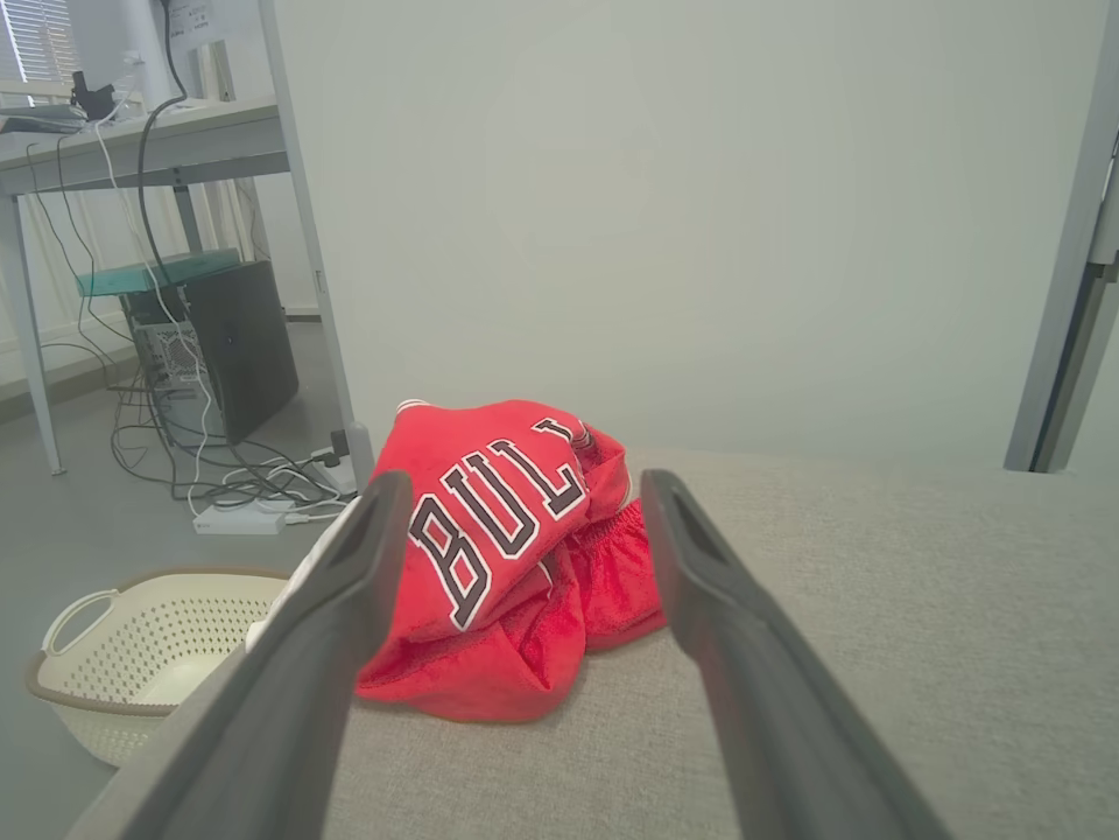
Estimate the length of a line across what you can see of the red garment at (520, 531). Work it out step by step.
Real size ~ 16.9 cm
Edge pixels: (505, 720), (531, 402)
Apparent size = sqrt((531 - 505)**2 + (720 - 402)**2) = 319 px
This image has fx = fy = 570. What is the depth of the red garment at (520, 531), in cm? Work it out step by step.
Distance from the camera = focal length * real size / apparent size = 570 * 16.9 / 319 = 30.2 cm
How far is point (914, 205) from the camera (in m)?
0.615
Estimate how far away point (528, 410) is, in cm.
33.8
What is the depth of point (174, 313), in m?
1.407
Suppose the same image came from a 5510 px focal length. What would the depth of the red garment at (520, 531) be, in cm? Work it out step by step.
Distance from the camera = focal length * real size / apparent size = 5510 * 16.9 / 319 = 291.9 cm
